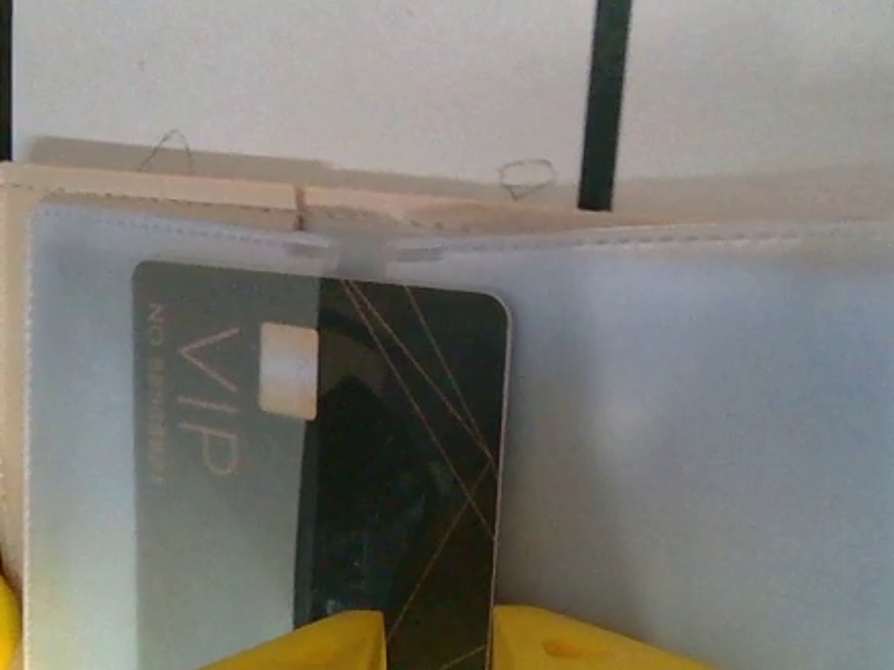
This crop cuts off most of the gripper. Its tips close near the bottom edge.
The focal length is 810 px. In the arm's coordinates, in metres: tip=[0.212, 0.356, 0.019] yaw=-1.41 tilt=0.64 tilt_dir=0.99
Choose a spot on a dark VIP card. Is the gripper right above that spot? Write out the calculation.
Dark VIP card: pixel (276, 449)
Spot straight below the gripper: (436, 653)
Error right in the image ≈ -0.022 m
Error up in the image ≈ 0.023 m
Image right, in the arm's axes = (cos(yaw), sin(yaw)) = (cos(-1.41), sin(-1.41)) = (0.160, -0.987)
Image up, in the arm's axes = (-sin(yaw), cos(yaw)) = (0.987, 0.160)
Move = error right × image right + error up × image up = -0.022 × (0.160, -0.987) + 0.023 × (0.987, 0.160) = (0.019, 0.025) m
Target = tip + move = (0.212, 0.356) + (0.019, 0.025) = (0.231, 0.381) m
Length of the move = √(0.019² + 0.025²) = 0.031 m
Lined up (within 0.02 m)? 0.031 ≥ 0.02, so no
